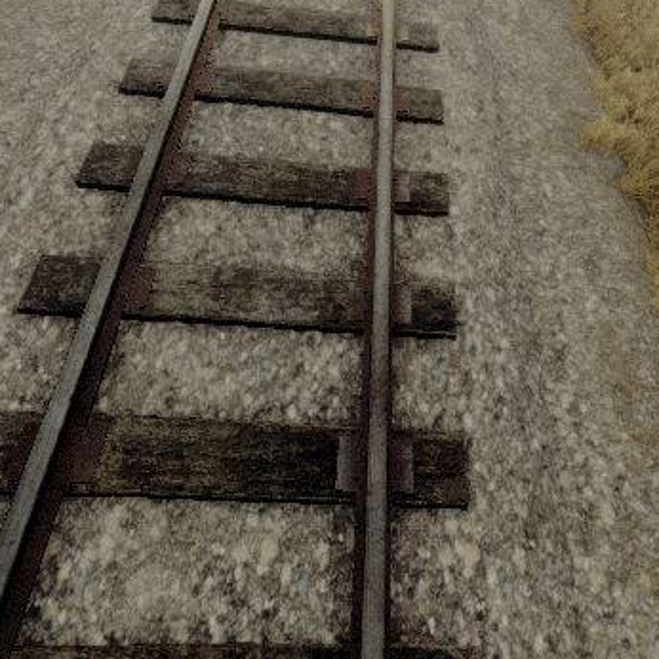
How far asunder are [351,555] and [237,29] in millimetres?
4366

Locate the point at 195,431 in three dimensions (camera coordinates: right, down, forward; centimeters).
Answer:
(-65, 50, 332)

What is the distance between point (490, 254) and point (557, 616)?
217 cm

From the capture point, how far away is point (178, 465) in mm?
3228

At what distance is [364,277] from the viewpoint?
3836 millimetres

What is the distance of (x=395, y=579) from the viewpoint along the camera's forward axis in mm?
3010

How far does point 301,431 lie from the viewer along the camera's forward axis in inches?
131

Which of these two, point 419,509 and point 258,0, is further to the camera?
point 258,0

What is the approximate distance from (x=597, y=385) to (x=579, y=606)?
1269 millimetres

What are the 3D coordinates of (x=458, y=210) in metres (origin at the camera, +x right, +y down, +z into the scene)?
(0.93, -0.86, 4.21)

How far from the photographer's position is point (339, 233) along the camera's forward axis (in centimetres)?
408

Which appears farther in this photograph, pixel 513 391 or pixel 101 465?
pixel 513 391

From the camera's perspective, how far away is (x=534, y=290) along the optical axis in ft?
13.3

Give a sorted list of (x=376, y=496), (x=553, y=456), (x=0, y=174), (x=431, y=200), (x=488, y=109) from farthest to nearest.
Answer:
(x=488, y=109)
(x=0, y=174)
(x=431, y=200)
(x=553, y=456)
(x=376, y=496)

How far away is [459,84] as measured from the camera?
4.98m

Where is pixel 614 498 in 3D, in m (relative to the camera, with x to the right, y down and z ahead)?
(1.61, 0.93, 3.34)

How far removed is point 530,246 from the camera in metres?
4.26

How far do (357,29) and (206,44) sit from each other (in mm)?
1323

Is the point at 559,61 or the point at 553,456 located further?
the point at 559,61

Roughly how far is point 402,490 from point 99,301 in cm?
190

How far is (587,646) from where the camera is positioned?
2990 mm

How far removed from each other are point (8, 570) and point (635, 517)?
9.86ft

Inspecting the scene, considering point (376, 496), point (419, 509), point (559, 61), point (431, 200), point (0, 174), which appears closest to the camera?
point (376, 496)
